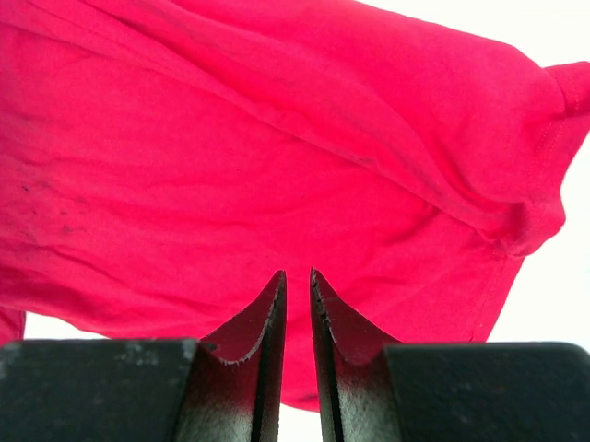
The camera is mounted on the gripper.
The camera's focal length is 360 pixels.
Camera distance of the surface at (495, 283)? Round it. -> roughly 10 inches
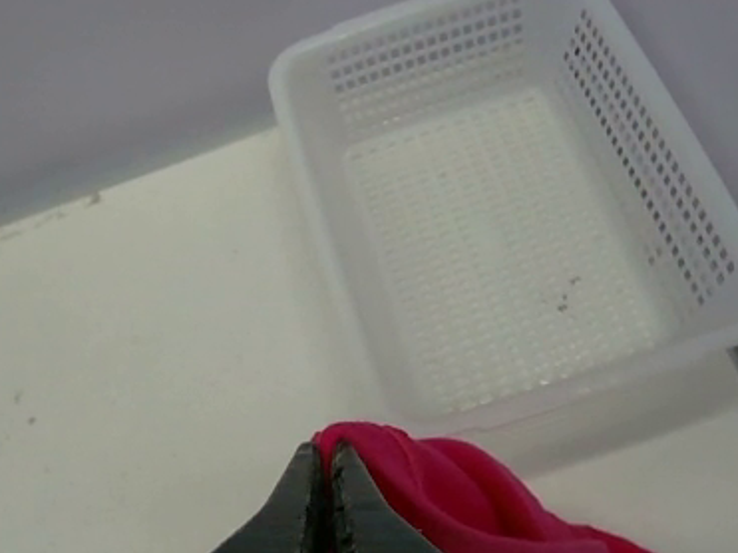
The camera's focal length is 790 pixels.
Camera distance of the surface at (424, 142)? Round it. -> roughly 27 inches
